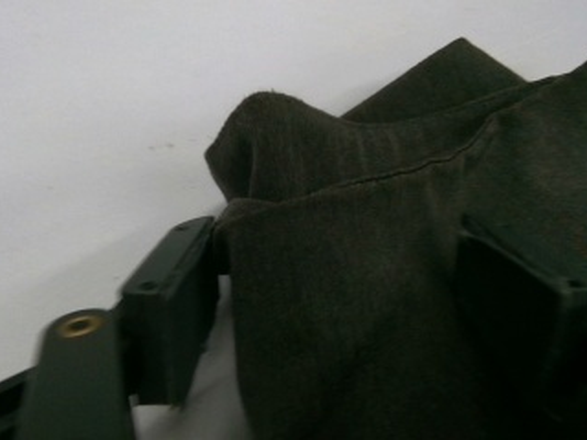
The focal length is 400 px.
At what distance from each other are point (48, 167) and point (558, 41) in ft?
0.91

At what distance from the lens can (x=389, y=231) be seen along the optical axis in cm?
10.1

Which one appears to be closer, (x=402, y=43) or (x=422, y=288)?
(x=422, y=288)

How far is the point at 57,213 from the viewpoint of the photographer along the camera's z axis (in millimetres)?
123

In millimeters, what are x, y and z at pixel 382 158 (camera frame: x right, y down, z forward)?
(28, -19, 124)

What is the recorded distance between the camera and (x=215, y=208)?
0.431 ft

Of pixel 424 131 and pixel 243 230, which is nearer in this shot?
pixel 243 230

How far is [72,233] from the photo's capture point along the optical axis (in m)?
0.12

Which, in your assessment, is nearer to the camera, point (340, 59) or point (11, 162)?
point (11, 162)

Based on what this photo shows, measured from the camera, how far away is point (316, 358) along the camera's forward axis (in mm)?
86

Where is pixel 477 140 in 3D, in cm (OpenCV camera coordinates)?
(6.0, -2.6, 12.9)

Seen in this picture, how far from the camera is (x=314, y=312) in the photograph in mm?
89

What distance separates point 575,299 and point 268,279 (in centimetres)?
5.8

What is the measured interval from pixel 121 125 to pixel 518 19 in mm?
241

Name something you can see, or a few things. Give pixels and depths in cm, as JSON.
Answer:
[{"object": "garment", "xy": [347, 321], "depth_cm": 8.9}]

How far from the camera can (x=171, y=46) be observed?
0.577 feet

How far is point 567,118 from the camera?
140 mm

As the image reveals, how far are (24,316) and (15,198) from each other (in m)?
0.04
